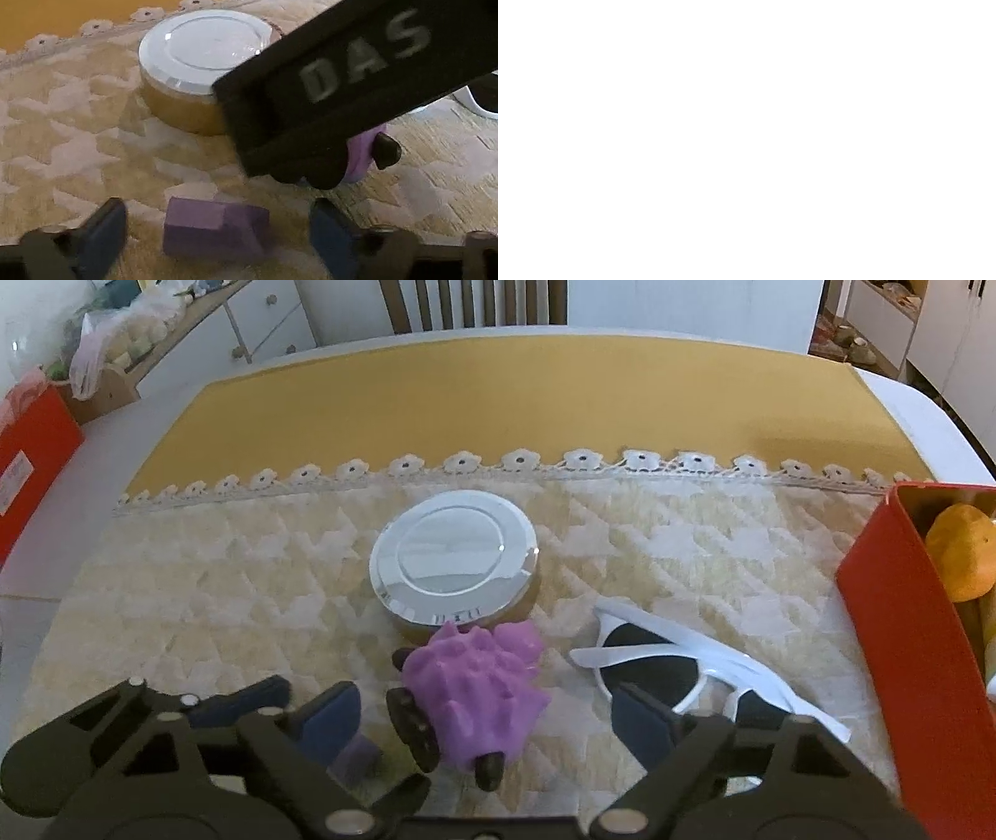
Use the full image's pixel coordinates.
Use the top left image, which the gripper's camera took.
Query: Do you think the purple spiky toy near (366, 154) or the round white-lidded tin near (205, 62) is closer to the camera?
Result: The purple spiky toy
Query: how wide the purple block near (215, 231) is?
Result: 0.021 metres
